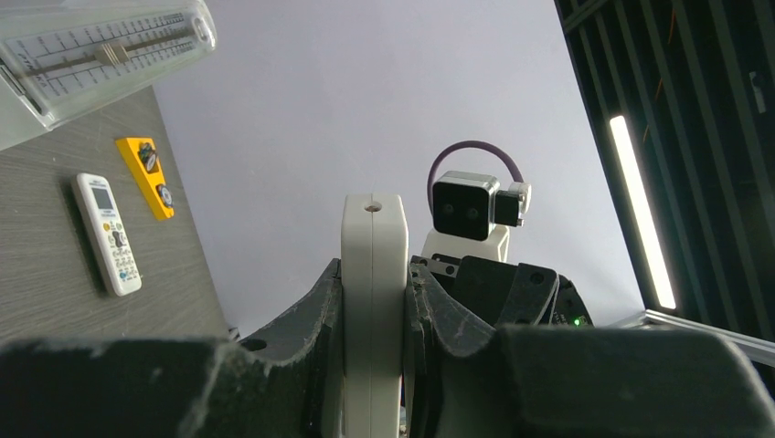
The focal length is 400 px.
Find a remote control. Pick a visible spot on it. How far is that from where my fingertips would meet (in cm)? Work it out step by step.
Where the fingertips would meet: at (378, 268), depth ≈ 14.9 cm
Remote control: at (95, 198), depth ≈ 40.2 cm
Forward = object depth - fingertip depth = 40.2 - 14.9 = 25.3 cm
Right of the fingertips ≈ -29.7 cm
Down from the fingertips ≈ -4.1 cm
Distance = √(forward² + right² + down²) = √(25.3² + (-29.7)² + (-4.1)²) = 39.2 cm
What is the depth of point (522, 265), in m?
0.230
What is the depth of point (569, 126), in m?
0.935
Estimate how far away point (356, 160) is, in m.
0.855
